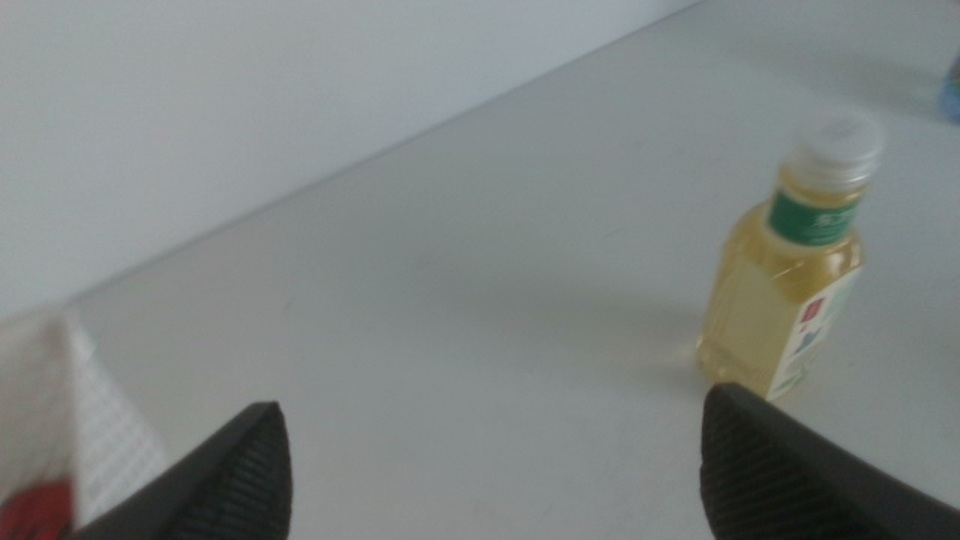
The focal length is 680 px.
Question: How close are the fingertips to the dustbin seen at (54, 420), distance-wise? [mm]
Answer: about 439 millimeters

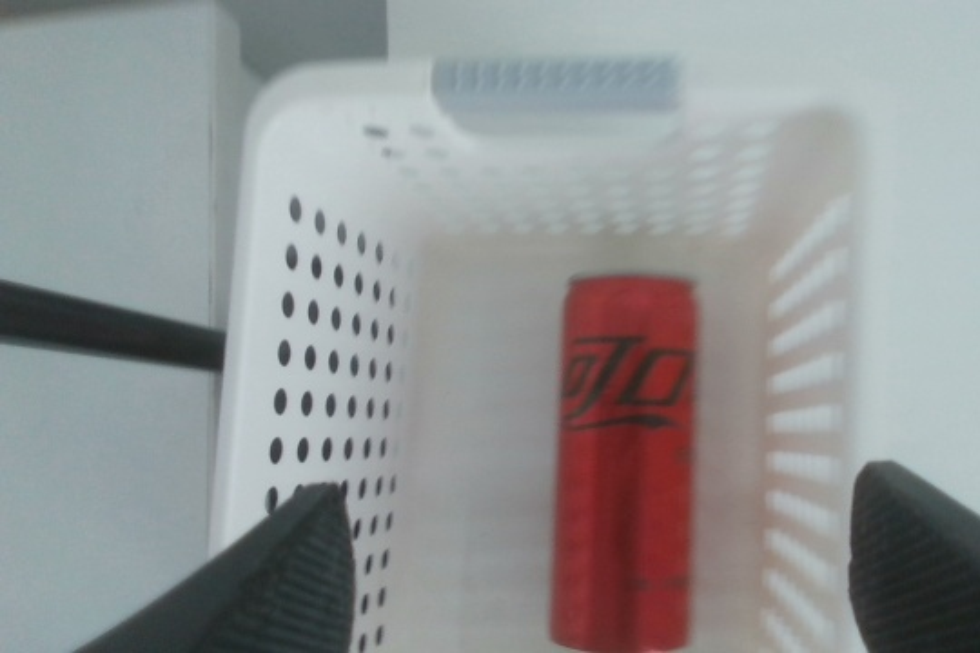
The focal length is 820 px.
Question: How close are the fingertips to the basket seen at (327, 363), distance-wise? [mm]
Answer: about 198 millimeters

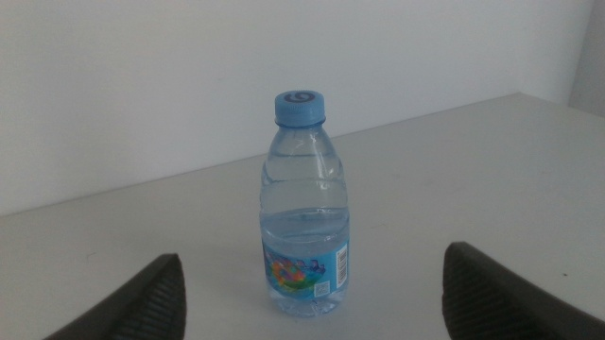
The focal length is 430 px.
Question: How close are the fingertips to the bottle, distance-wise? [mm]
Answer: about 175 millimeters

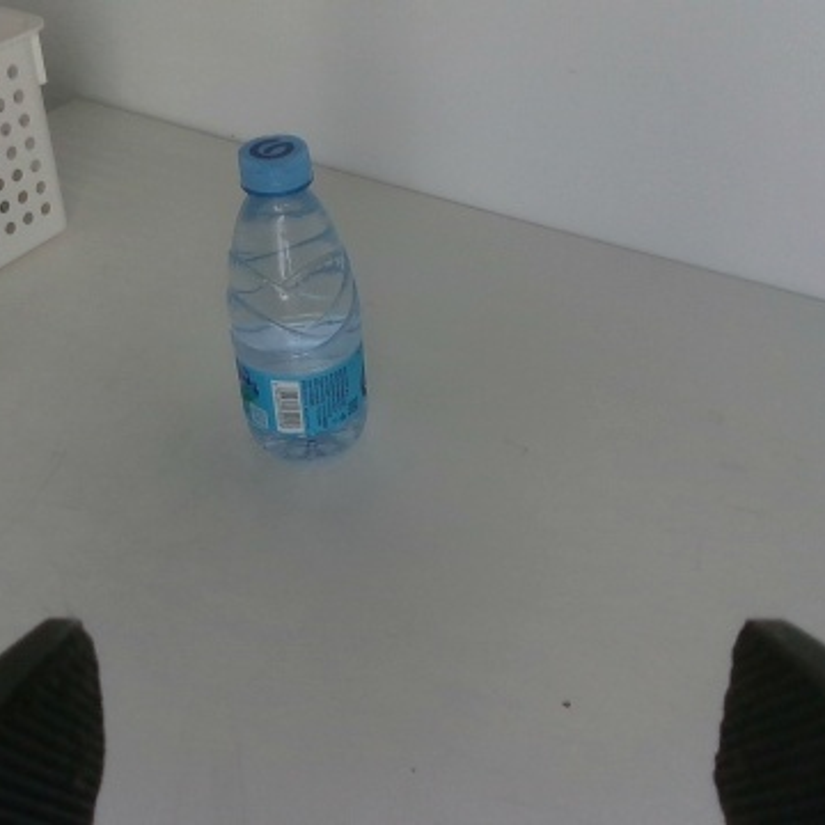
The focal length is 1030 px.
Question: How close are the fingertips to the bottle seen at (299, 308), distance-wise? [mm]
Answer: about 374 millimeters

